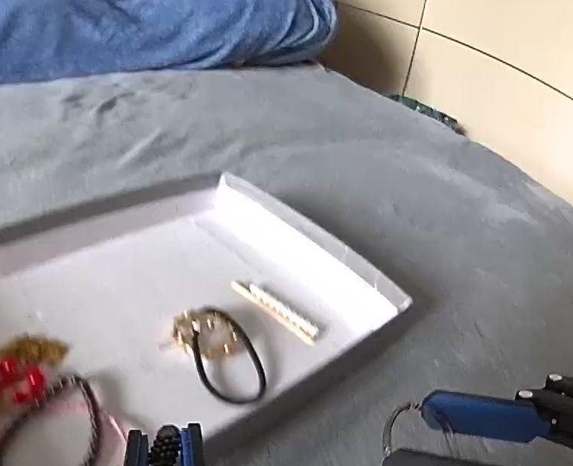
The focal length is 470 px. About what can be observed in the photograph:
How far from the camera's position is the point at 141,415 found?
207 mm

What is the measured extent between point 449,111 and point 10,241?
1.487 metres

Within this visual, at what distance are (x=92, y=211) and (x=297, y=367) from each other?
172 millimetres

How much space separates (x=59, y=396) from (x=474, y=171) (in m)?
0.674

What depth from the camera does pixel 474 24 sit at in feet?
4.357

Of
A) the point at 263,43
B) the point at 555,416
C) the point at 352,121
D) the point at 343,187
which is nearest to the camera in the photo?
the point at 555,416

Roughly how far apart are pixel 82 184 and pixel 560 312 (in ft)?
1.581

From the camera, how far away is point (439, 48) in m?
1.461

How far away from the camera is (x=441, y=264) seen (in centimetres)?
42.2

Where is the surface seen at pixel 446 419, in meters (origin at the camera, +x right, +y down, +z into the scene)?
(0.074, 0.075, 0.187)

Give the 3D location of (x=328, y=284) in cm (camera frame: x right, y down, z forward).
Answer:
(3.0, 3.6, 33.5)

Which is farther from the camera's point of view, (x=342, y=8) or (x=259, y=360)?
(x=342, y=8)

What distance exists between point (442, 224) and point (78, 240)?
37.4 centimetres

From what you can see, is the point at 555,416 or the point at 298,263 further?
the point at 298,263

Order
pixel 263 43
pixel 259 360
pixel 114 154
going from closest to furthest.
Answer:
pixel 259 360 → pixel 114 154 → pixel 263 43

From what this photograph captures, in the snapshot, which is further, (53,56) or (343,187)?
(53,56)

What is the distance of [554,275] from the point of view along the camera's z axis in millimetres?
480

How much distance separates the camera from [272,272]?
337 millimetres

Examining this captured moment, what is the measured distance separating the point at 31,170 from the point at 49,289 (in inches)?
7.99

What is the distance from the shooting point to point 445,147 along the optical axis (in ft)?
2.546

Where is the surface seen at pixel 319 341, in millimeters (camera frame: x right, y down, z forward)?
(21, 66, 288)

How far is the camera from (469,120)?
56.58 inches

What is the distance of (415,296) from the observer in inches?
14.41
